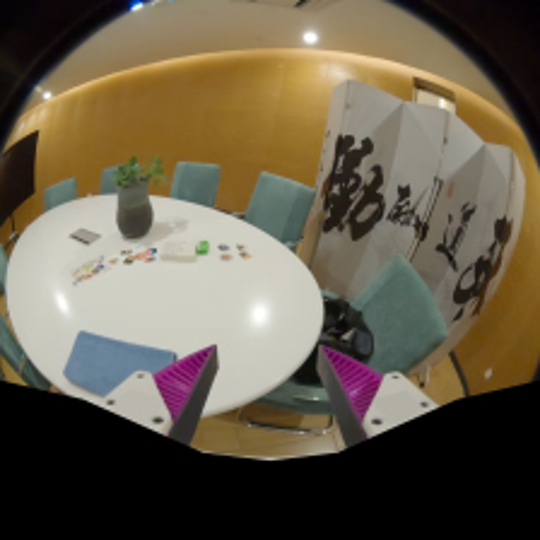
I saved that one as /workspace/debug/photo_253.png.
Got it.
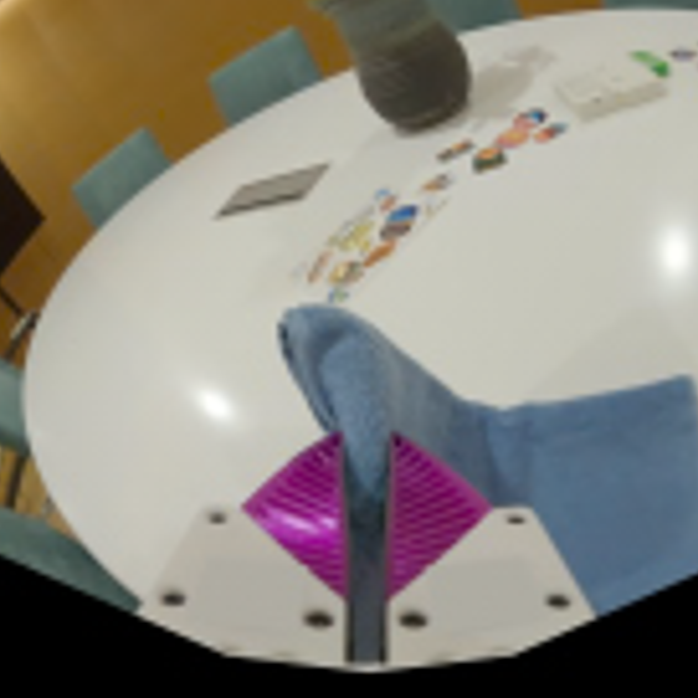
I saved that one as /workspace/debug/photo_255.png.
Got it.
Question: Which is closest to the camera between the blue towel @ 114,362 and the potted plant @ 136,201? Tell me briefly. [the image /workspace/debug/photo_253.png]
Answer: Looks like the blue towel.

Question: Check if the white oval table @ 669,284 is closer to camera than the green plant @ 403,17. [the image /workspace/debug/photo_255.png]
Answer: yes

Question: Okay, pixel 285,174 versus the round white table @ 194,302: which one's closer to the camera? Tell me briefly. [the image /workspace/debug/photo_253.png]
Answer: Closer: the round white table @ 194,302

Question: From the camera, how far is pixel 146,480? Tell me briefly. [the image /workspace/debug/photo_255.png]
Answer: It's 0.521 m away.

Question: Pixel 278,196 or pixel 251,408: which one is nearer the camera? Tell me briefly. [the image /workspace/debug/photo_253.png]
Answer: It looks like pixel 251,408 is nearer.

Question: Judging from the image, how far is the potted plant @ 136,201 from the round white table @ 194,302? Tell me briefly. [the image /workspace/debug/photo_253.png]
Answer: About 0.574 m apart.

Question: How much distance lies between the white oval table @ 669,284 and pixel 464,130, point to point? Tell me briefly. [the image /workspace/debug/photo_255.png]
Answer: Straight line: 0.461 m.

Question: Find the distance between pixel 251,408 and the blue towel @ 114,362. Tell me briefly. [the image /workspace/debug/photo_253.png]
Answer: Estimated: 0.905 m.

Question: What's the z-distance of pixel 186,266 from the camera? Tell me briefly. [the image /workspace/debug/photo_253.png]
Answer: Roughly 0.784 m from the viewpoint.

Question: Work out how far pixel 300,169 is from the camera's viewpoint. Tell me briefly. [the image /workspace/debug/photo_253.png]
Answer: 2.485 m, roughly.

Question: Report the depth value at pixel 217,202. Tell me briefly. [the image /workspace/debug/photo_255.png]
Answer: Estimated at 1.049 m.

